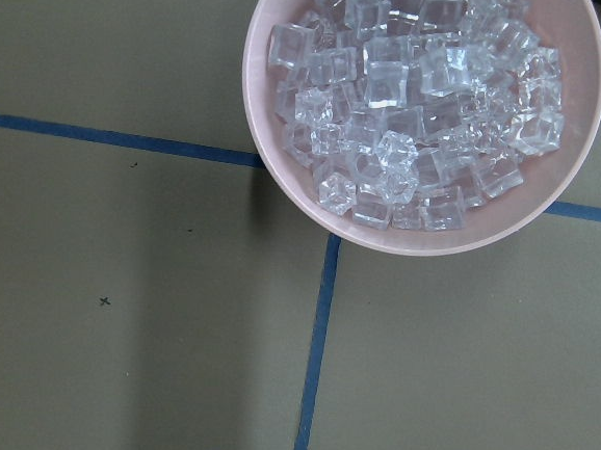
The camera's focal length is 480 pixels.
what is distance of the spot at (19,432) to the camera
That's 37.8 cm.

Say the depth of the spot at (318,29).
Depth: 31.1 cm.

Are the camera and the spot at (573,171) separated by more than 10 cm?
Yes.

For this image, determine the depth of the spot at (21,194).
Around 37.4 cm.

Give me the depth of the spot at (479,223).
The spot at (479,223) sits about 29.9 cm away.

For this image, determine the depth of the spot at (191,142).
About 37.1 cm from the camera.

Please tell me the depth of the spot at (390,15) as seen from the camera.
Somewhere near 30.7 cm.

